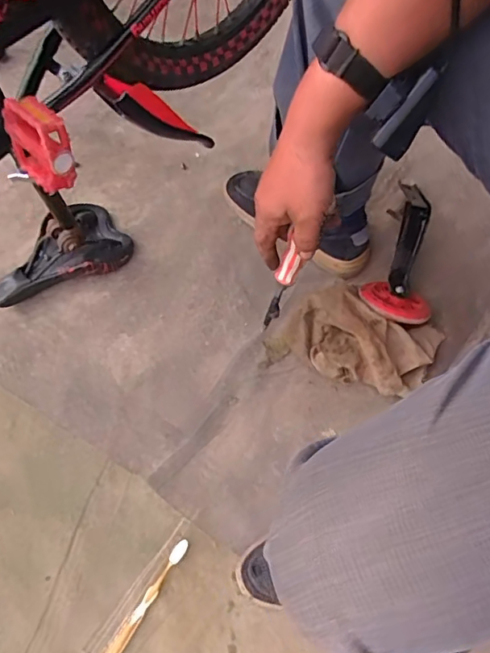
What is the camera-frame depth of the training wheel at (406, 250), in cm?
79.7
